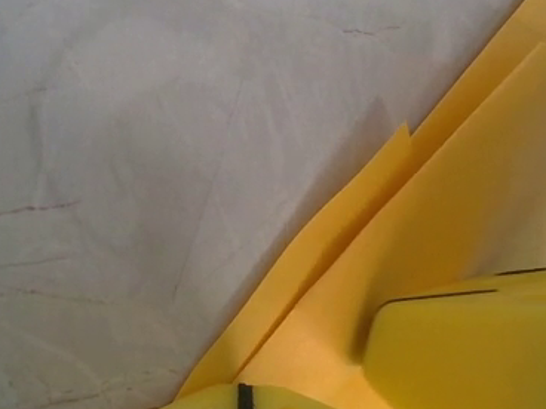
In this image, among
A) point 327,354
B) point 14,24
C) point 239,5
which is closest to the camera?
point 14,24

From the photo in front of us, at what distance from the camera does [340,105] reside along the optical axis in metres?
0.104

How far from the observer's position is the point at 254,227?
9.4 centimetres

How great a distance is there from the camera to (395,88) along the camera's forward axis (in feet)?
0.375

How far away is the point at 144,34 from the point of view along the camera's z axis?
7.5cm

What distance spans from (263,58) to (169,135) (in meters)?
0.021

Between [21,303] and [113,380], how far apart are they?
0.72 inches

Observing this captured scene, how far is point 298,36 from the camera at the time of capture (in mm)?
95

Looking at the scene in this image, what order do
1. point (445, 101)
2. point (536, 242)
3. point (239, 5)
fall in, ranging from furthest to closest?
point (536, 242)
point (445, 101)
point (239, 5)

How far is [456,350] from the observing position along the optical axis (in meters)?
0.094

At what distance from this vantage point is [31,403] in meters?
0.071

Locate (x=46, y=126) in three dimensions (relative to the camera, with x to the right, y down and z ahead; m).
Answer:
(-0.027, -0.009, 0.068)

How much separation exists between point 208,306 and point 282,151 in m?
0.028

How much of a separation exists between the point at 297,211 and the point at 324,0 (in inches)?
1.40

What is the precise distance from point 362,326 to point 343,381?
0.036 feet

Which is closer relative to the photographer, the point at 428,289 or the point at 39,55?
the point at 39,55

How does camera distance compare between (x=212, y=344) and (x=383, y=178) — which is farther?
(x=383, y=178)

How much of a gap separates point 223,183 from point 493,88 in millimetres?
82

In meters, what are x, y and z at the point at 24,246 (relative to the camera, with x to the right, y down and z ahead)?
(-0.030, 0.005, 0.068)

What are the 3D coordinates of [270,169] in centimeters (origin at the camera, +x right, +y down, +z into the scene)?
(0.0, -0.6, 9.5)

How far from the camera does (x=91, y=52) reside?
71mm

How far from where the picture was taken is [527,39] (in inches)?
5.83
